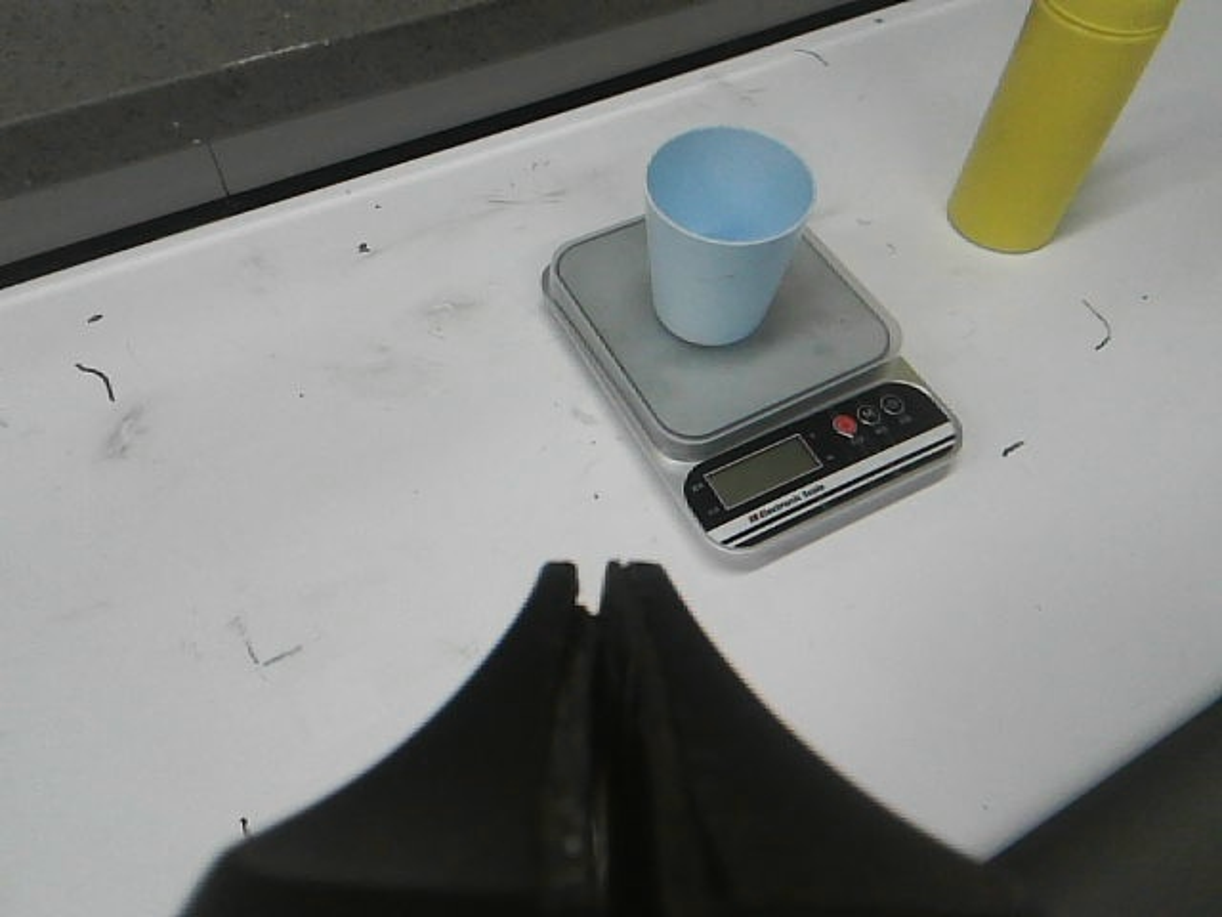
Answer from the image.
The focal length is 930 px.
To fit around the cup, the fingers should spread 6.5 cm.
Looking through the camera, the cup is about 45.0 cm away.
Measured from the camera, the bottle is 45.5 cm away.
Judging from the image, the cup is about 9.9 cm long.
